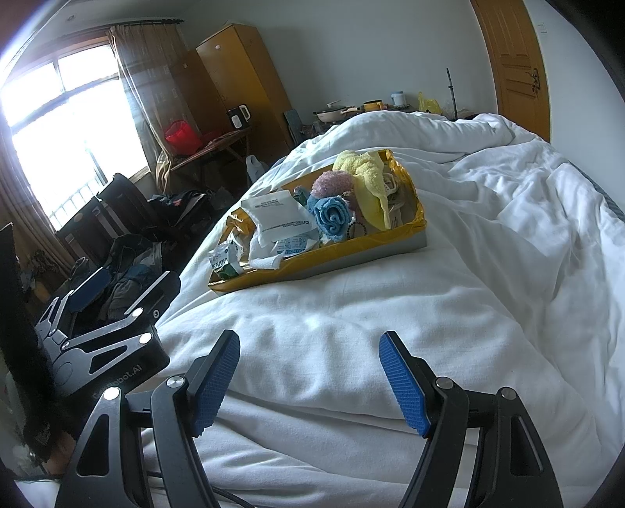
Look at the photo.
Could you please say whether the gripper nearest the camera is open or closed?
The gripper is open.
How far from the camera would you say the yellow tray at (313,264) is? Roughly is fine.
26 cm
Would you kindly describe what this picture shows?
A wide-angle view of a bedroom shows black gripper fingers with blue pads in front of a bed with white bedding, where a shallow box holds cloths and small packages.
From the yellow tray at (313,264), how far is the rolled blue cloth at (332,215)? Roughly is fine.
6 cm
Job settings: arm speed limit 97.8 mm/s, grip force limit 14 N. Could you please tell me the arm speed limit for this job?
The arm speed limit is 97.8 mm/s.
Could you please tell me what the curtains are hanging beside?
A bright window
